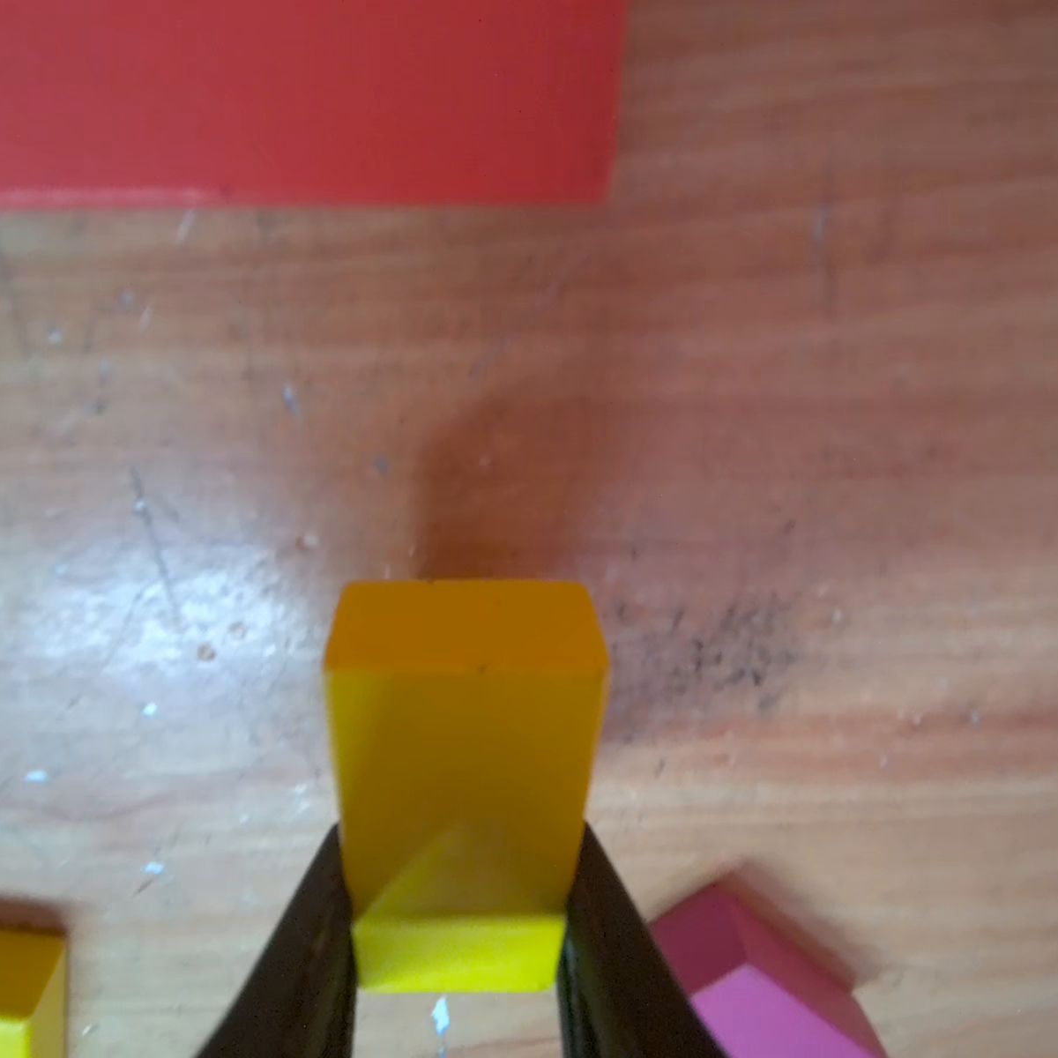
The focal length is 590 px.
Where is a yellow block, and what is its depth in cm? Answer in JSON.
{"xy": [446, 857], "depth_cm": 7.5}
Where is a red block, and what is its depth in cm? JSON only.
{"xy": [87, 100], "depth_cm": 5.3}
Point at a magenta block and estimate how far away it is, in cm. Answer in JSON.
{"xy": [775, 1008], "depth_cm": 11.8}
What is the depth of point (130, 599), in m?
0.090
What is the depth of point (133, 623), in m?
0.092
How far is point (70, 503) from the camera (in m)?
0.083
